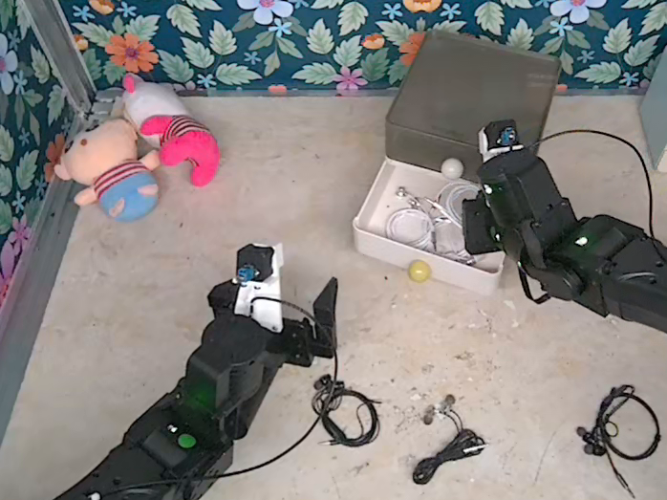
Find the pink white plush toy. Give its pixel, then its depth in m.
(161, 117), 1.062 m
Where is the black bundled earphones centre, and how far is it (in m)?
(465, 441), 0.849 m
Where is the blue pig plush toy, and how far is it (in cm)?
(102, 153), 105.2 cm
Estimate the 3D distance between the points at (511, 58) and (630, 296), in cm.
48.1
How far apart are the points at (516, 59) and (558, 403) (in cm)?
46.2
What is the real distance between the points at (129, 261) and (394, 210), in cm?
40.0
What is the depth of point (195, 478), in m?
0.603
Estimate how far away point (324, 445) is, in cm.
85.1
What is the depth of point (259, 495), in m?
0.823
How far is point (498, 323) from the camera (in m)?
0.959
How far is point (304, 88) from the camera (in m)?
1.254
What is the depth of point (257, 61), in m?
1.213
